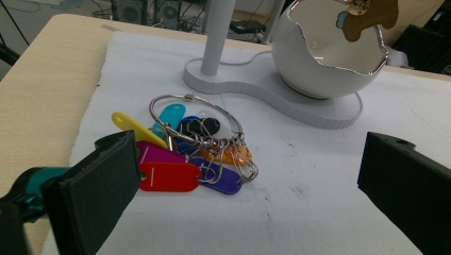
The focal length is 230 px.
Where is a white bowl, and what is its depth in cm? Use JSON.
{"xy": [302, 45], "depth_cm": 24.3}
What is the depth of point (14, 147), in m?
0.184
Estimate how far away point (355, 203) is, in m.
0.207
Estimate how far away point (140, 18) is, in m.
1.323
